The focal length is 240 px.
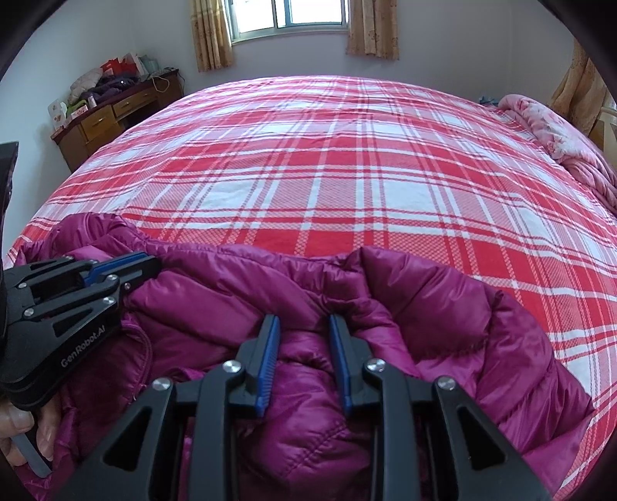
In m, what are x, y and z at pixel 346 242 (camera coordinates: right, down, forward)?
(0.031, -0.014, 0.158)

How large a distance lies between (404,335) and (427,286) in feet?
0.091

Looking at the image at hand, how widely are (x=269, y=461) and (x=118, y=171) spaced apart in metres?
0.472

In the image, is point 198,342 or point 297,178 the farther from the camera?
point 297,178

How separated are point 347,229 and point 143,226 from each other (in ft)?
0.622

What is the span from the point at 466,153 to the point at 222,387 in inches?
15.13

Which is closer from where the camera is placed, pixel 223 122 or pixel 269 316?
pixel 269 316

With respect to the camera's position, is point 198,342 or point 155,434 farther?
point 198,342

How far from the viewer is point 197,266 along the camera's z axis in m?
0.130

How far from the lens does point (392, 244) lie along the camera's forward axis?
0.506 ft

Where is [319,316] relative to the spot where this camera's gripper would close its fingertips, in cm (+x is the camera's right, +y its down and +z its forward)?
(0.8, -0.9, -0.9)

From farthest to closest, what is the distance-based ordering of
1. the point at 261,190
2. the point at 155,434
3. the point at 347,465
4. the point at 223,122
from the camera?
the point at 223,122 > the point at 261,190 > the point at 347,465 > the point at 155,434

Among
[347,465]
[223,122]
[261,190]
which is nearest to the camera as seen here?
[347,465]

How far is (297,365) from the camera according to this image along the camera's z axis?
101mm

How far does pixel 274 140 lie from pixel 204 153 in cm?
9.7

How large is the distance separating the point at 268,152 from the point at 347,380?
0.258 m

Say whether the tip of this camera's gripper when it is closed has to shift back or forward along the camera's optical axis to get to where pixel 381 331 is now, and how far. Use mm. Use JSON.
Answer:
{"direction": "back", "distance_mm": 23}

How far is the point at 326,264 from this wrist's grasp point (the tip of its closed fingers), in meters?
0.039

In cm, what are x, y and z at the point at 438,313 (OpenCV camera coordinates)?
(6.9, 2.5, 10.2)

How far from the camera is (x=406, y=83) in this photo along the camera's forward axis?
1216 millimetres

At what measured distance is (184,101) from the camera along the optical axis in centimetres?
69.3

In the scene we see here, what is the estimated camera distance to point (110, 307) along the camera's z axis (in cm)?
9.1

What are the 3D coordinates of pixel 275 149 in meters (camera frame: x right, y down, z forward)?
(-0.031, -0.140, 0.264)

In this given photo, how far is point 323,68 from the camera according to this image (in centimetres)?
132.3

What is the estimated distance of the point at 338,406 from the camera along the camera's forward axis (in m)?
0.084

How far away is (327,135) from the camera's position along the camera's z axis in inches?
11.14

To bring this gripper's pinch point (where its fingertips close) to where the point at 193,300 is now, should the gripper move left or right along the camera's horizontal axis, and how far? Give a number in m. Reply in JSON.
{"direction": "left", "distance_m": 0.059}
